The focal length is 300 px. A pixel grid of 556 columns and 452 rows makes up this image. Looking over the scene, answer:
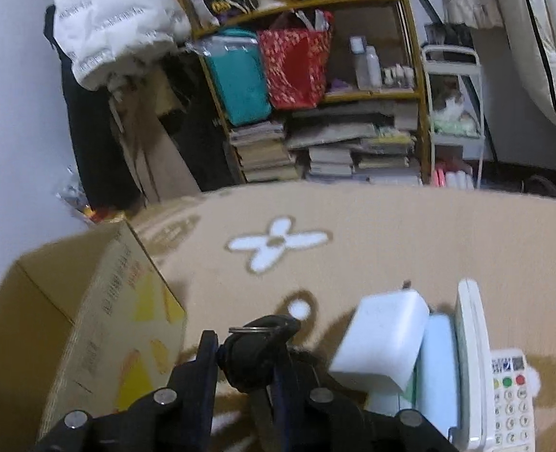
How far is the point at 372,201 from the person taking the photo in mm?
350

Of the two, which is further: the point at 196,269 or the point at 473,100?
the point at 473,100

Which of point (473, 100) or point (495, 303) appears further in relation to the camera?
point (473, 100)

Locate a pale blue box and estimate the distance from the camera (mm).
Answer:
(435, 377), 141 mm

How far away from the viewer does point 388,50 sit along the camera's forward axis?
907 mm

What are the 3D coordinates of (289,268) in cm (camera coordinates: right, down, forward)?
(1.1, 4.0, 27.6)

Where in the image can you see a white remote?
(506, 405)

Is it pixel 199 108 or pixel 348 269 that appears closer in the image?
pixel 348 269

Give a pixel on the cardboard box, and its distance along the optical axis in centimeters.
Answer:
[75, 339], 10.4 centimeters

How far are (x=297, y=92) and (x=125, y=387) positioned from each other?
2.829ft

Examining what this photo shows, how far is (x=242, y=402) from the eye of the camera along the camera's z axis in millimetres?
176

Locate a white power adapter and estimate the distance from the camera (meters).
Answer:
(382, 339), 0.154 meters

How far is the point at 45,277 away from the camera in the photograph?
0.21m

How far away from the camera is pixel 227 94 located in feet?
2.87

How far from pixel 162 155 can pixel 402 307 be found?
0.99 metres

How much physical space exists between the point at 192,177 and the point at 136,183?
0.20 meters

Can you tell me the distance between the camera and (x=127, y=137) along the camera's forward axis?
88.0 cm

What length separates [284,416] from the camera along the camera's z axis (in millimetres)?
68

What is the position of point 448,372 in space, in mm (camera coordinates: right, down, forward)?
(106, 82, 141)

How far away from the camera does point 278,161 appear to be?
1.02m

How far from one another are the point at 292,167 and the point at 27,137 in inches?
39.41
